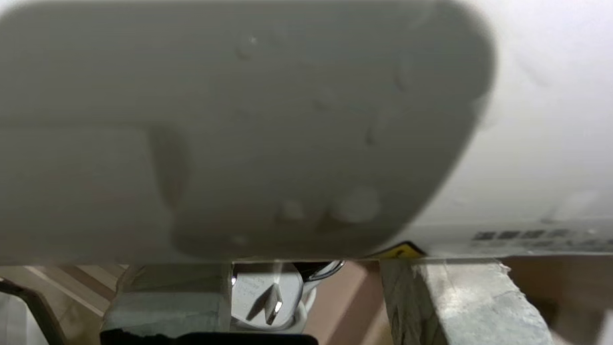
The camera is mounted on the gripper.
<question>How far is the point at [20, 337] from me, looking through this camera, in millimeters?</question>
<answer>About 675 millimeters</answer>
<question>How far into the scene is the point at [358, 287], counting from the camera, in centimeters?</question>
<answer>About 89 centimeters</answer>
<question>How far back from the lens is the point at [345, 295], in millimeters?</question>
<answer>About 881 millimeters</answer>
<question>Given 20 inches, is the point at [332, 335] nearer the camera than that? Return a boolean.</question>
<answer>False</answer>
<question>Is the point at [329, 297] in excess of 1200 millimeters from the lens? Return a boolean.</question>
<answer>False</answer>
